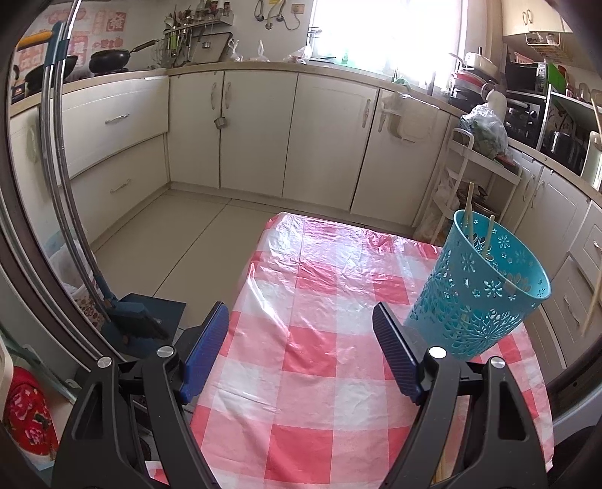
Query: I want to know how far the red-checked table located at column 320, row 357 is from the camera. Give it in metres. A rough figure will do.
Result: It's roughly 0.22 m from the lens.
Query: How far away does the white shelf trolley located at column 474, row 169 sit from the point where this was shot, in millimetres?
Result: 880 mm.
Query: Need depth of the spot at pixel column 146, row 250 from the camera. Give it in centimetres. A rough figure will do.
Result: Looks like 88 cm.
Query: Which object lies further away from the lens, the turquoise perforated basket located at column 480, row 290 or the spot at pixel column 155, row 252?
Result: The spot at pixel column 155, row 252.
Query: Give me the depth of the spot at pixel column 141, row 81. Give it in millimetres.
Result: That's 675 mm.
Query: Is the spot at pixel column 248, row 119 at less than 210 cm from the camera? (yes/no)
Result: yes
